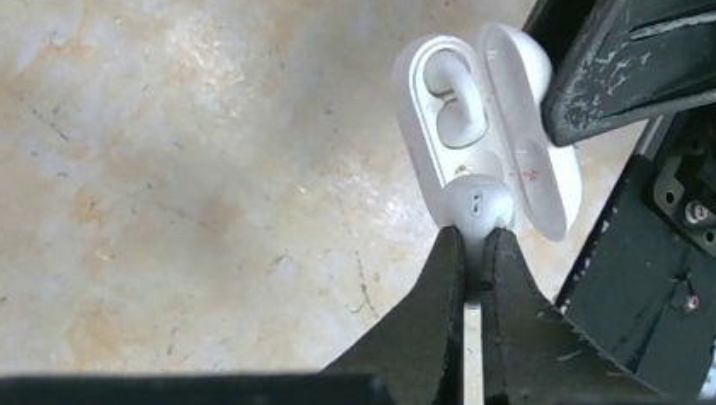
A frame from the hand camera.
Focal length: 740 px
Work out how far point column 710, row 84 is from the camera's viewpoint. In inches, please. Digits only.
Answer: 8.0
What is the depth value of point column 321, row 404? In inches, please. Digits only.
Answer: 1.4
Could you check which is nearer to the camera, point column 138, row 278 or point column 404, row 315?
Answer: point column 404, row 315
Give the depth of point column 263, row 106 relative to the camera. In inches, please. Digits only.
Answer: 12.8
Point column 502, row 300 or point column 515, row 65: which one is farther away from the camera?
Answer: point column 515, row 65
